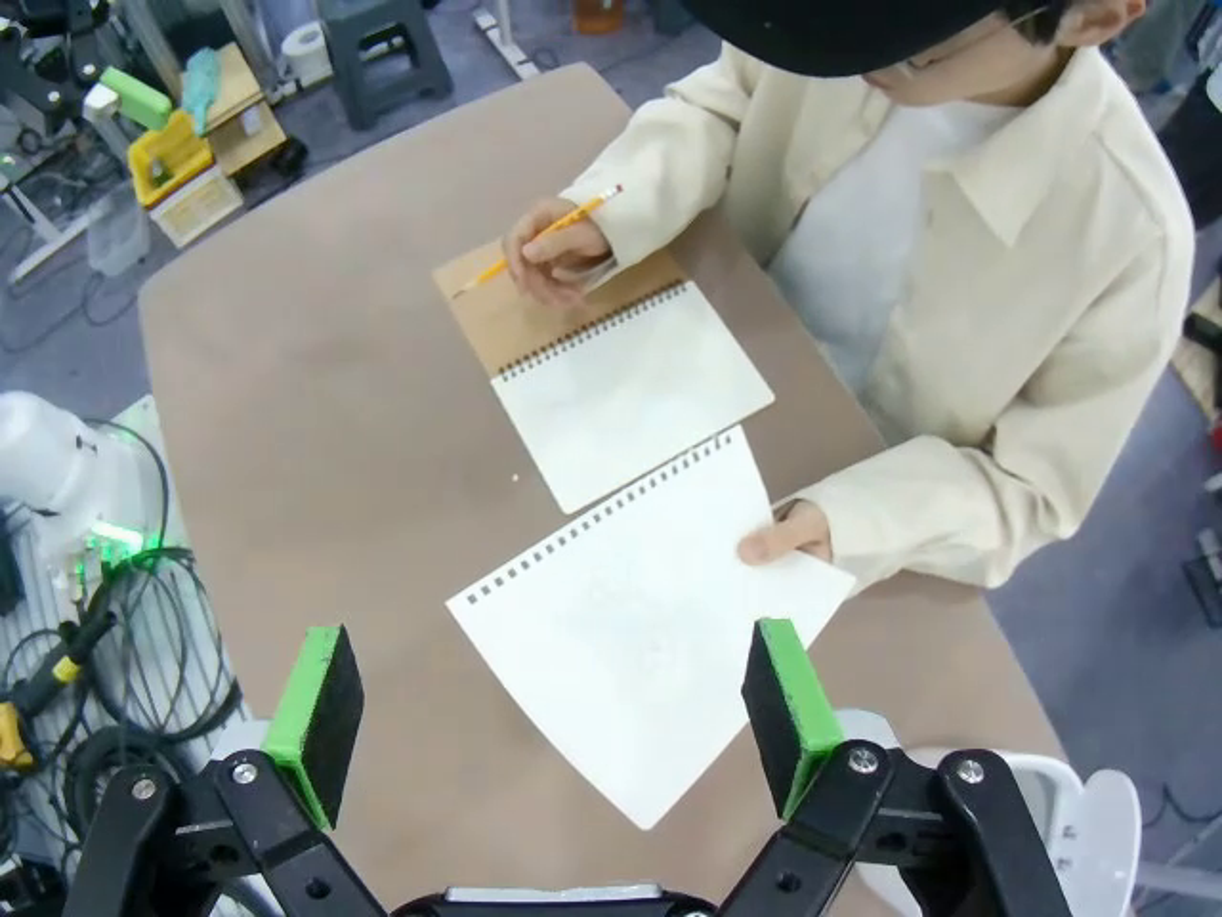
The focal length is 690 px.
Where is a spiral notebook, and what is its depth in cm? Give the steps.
Position in the image: (613, 383)
Edges: (499, 395), (696, 286)
Size in the image = sqrt((696 - 499)^2 + (395 - 286)^2) = 225 px
Real size ≈ 20.7 cm
Depth = focal length * real size / size in the image = 690 * 20.7 / 225 = 63.5 cm
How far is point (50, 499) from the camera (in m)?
0.550
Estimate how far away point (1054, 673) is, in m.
1.338
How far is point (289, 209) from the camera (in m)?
0.670
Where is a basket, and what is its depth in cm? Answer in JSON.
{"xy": [210, 195], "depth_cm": 159.5}
